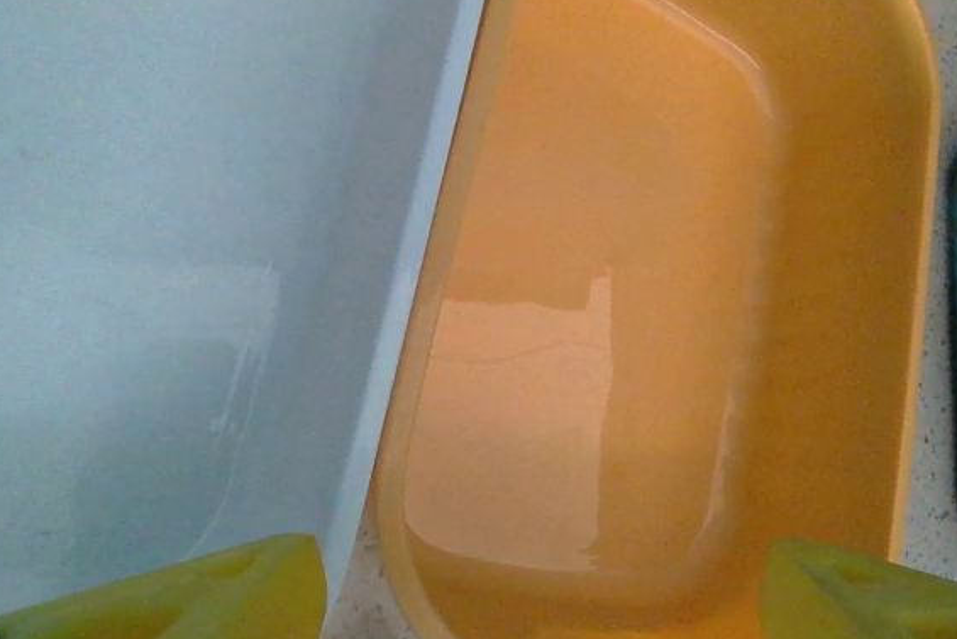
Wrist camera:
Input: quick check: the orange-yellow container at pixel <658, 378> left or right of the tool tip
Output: right
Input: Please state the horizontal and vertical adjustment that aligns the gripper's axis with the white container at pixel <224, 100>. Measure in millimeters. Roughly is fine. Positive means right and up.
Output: -86, 47
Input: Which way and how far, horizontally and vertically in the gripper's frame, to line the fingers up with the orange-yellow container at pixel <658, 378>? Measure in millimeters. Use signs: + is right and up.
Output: 42, -52
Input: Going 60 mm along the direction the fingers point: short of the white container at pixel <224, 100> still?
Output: yes
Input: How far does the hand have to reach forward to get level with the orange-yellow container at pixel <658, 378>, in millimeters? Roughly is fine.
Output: 138
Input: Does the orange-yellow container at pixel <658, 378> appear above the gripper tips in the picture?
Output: yes
